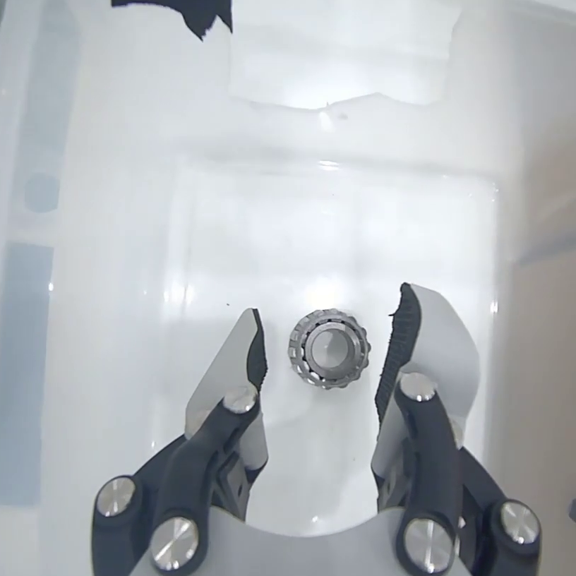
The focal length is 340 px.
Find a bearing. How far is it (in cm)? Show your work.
Location: (328, 352)
Endpoints: (288, 344), (368, 353)
Span in pixels = √((368 − 288)² + (353 − 344)²) = 81 px
Real span ≈ 3.7 cm
Distance from the camera = focal length × real span / span in pixels = 340 × 3.7 / 81 = 15.5 cm
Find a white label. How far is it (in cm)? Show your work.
Location: (342, 45)
Endpoints: (234, 31), (448, 54)
Span in pixels = √((448 − 234)² + (54 − 31)²) = 215 px
Real span ≈ 6.8 cm
Distance from the camera = focal length × real span / span in pixels = 340 × 6.8 / 215 = 10.8 cm
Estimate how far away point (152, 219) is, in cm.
16.0
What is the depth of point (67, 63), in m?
0.09
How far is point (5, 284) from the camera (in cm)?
7.1
